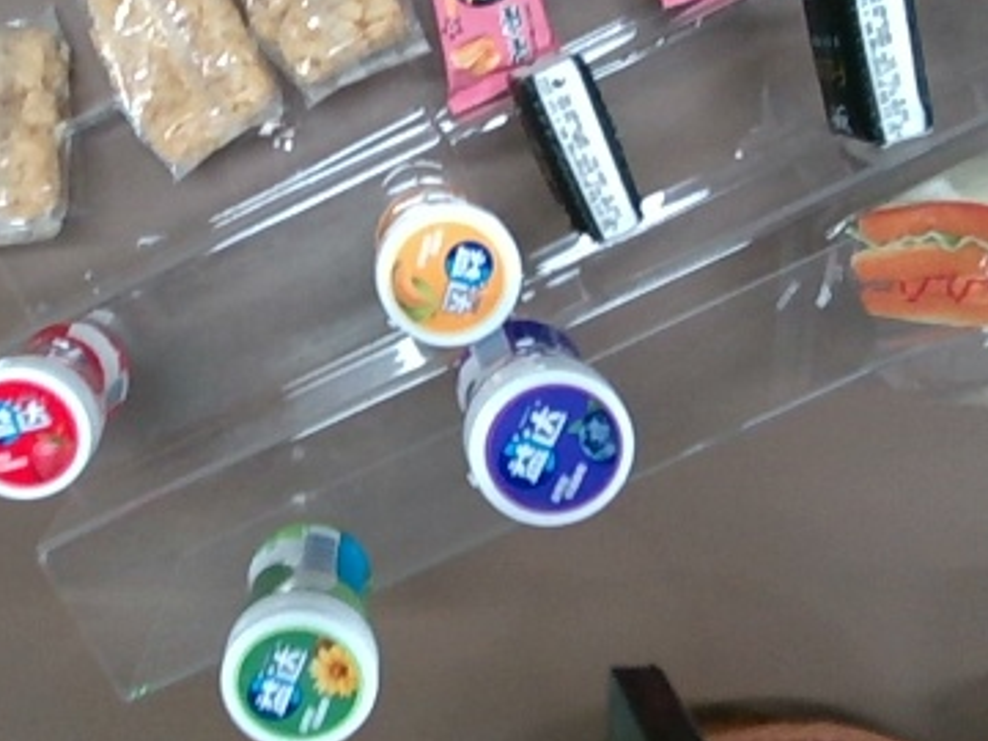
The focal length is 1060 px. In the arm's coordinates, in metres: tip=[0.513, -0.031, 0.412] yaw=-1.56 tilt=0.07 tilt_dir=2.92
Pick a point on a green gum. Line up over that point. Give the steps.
Green gum: at (300, 662)
Spot straight below the gripper: (371, 262)
Error right in the image ~ -0.022 m
Error up in the image ~ -0.106 m
Image right, in the arm's axes = (cos(yaw), sin(yaw)) = (cos(-1.56), sin(-1.56)) = (0.011, -1.000)
Image up, in the arm's axes = (-sin(yaw), cos(yaw)) = (1.000, 0.011)
Move = error right * image right + error up * image up = -0.022 * (0.011, -1.000) + (-0.106) * (1.000, 0.011) = (-0.106, 0.021) m
Target = tip + move = (0.513, -0.031) + (-0.106, 0.021) = (0.407, -0.010) m
Distance to move = sqrt((-0.106)**2 + 0.021**2) = 0.108 m
Lined up before moving (within 0.02 m)? 0.108 >= 0.02, so no
